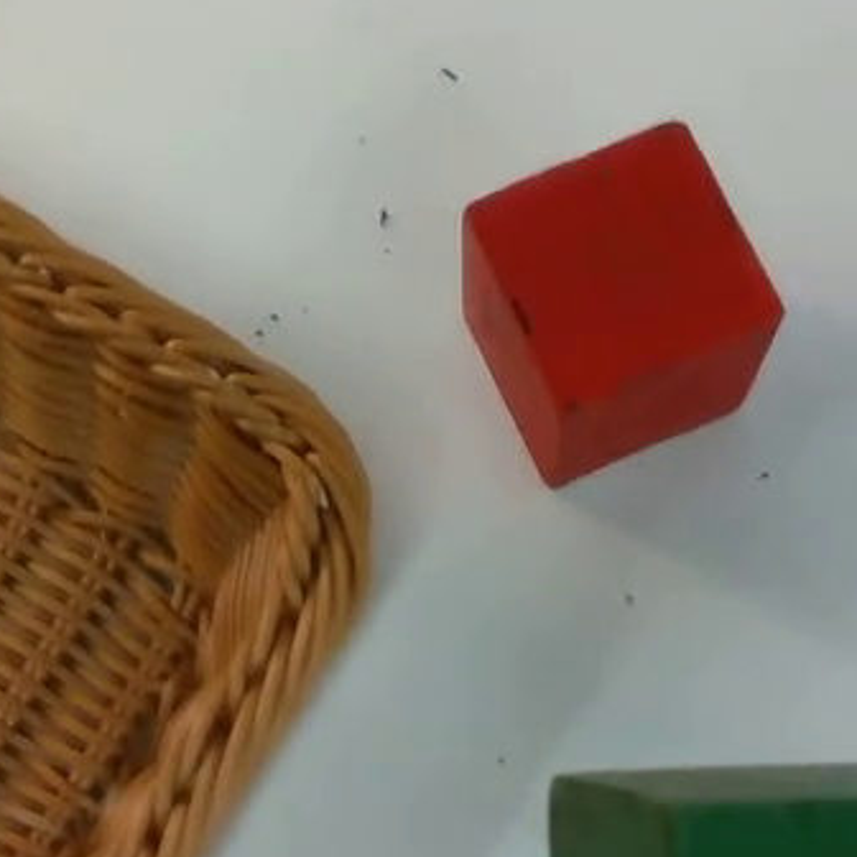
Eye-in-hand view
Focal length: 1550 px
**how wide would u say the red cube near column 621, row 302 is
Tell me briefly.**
Best guess: 2.5 inches.

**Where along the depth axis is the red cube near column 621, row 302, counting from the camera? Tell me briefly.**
12.1 inches or so.

